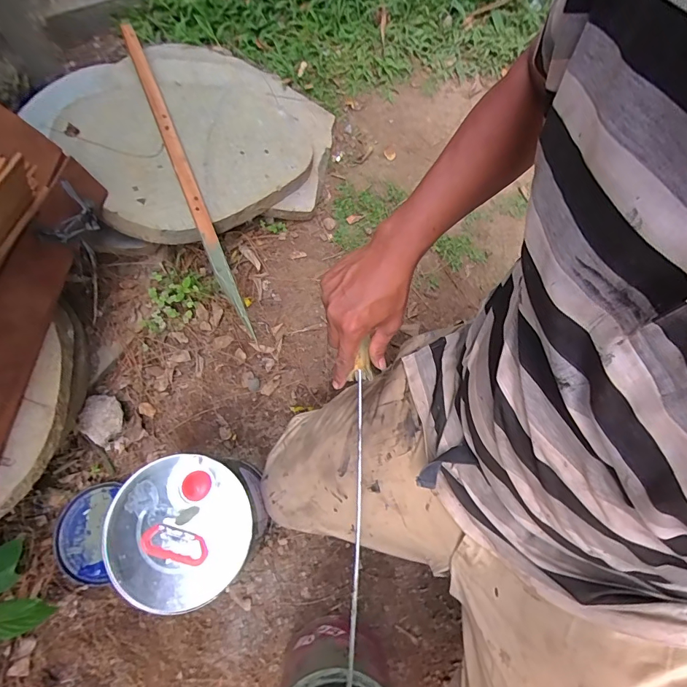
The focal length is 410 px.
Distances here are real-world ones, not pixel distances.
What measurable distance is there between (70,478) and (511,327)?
762mm

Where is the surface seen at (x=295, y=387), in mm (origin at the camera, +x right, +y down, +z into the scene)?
(-93, 84, 788)

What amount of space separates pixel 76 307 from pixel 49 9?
2.283 ft

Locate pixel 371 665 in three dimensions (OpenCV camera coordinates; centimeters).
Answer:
(3.6, 41.6, 53.2)

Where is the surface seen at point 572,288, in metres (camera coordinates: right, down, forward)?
(0.130, -0.031, 0.234)

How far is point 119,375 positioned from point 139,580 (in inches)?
14.95

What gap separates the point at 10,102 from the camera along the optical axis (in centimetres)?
85.6

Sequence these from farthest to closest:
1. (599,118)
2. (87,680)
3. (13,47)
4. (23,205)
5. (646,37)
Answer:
(13,47), (87,680), (23,205), (599,118), (646,37)

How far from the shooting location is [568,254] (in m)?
0.23

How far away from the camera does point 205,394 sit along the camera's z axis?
777mm

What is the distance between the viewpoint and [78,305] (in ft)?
2.55

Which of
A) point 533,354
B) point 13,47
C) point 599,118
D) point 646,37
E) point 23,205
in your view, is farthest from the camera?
point 13,47

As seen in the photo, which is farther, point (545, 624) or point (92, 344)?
point (92, 344)

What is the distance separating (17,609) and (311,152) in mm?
928

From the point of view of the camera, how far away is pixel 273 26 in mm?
1043

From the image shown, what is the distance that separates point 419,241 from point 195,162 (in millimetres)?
573

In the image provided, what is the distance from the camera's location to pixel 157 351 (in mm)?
786

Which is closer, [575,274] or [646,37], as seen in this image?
[646,37]

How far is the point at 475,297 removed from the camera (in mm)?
865

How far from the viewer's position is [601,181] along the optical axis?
205mm

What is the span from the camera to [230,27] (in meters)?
0.98

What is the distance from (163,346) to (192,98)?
1.701 ft

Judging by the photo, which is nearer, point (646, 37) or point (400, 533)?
point (646, 37)
